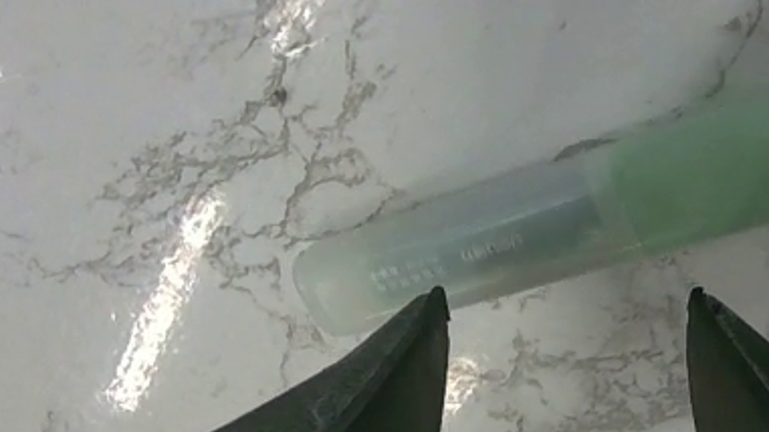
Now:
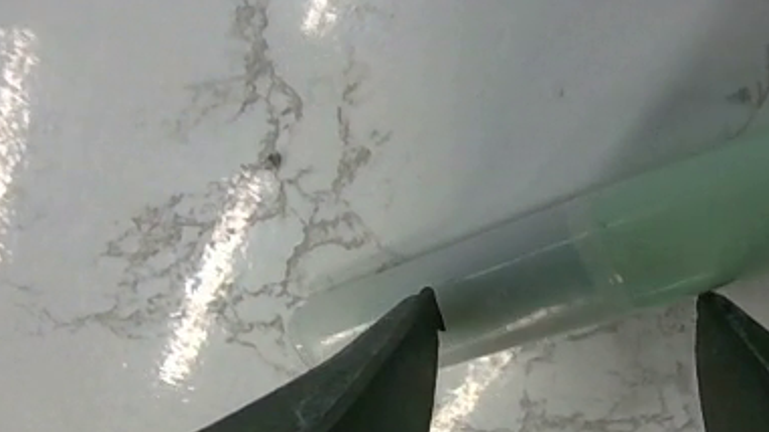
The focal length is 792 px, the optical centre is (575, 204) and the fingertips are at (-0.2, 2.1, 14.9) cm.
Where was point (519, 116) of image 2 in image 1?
[524, 49]
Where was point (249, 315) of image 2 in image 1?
[245, 259]
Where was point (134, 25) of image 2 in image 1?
out of view
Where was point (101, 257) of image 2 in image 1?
[97, 201]
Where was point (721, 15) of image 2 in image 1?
out of view
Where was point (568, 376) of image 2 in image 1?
[561, 313]
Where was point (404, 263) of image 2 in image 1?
[408, 208]
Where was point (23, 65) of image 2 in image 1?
[30, 4]
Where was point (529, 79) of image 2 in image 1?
[534, 12]
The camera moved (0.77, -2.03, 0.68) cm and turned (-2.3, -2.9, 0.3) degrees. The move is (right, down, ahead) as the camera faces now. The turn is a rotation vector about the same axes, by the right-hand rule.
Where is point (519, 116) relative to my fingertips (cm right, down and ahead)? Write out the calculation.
In image 1: (524, 49)
Lens distortion: small
Corrected for the turn = (524, 49) rotated by (2.3, 2.9, -0.3) degrees = (563, 16)
Parallax in y = 16 - 116 = -100 px
Pixels from centre = 16 - 204 = -188 px
Depth = (focal length * move down - pixels from centre * move ahead) / parallax = (792 * (-2.03) - (-188) * 0.68) / (-100) = (-1607.76 - (-127.84)) / (-100) = -1479.92 / (-100) = 14.8 cm
Right of the camera = (x - centre x) * depth / focal length = (519 - 575) * 14.8 / 792 = -1.0 cm
Down from the camera = (y - centre y) * depth / focal length = (116 - 204) * 14.8 / 792 = -1.6 cm
From the fingertips = (right, down, depth) - fingertips = (-1.0, -1.6, 14.8) - (-0.2, 2.1, 14.9) = (-0.8, -3.7, -0.1) cm
Between the fingers? no
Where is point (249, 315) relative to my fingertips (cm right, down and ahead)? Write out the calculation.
In image 1: (245, 259)
Lens distortion: small
Corrected for the turn = (245, 259) rotated by (2.3, 2.9, -0.3) degrees = (292, 228)
Parallax in y = 228 - 315 = -87 px
Pixels from centre = 228 - 204 = 24 px
Depth = (focal length * move down - pixels from centre * move ahead) / parallax = (792 * (-2.03) - 24 * 0.68) / (-87) = (-1607.76 - 16.32) / (-87) = -1624.08 / (-87) = 18.7 cm
Right of the camera = (x - centre x) * depth / focal length = (249 - 575) * 18.7 / 792 = -7.7 cm
Down from the camera = (y - centre y) * depth / focal length = (315 - 204) * 18.7 / 792 = 2.6 cm
From the fingertips = (right, down, depth) - fingertips = (-7.7, 2.6, 18.7) - (-0.2, 2.1, 14.9) = (-7.5, 0.5, 3.8) cm
Between the fingers? no
